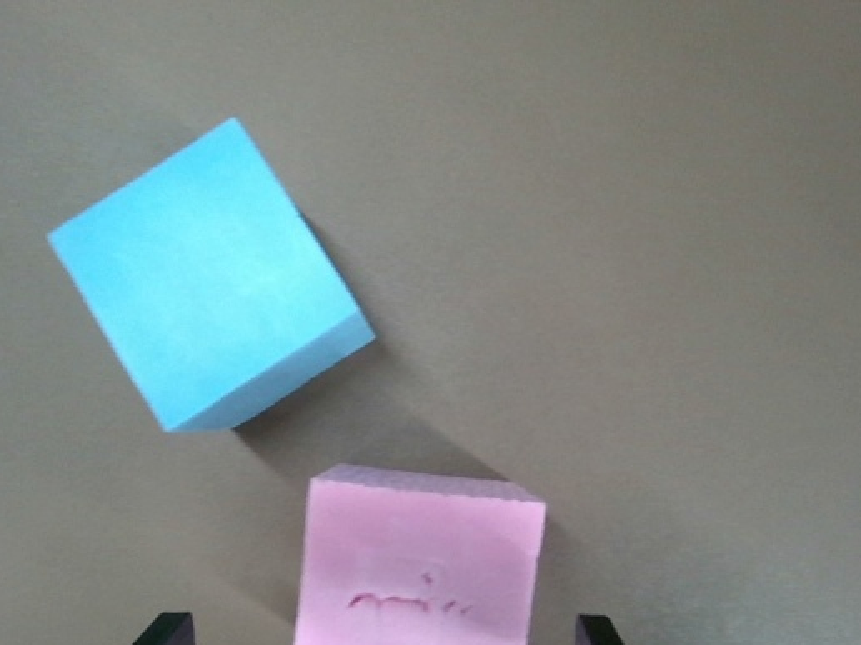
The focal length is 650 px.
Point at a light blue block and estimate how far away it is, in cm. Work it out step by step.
Pixel: (207, 282)
Endpoints: (114, 348), (307, 226)
Size in the image = sqrt((307 - 114)^2 + (348 - 226)^2) = 228 px
Physical size ≈ 5.9 cm
Depth = focal length * physical size / size in the image = 650 * 5.9 / 228 = 16.8 cm
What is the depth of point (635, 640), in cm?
22.3
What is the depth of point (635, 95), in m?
0.23
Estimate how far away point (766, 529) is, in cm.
22.4
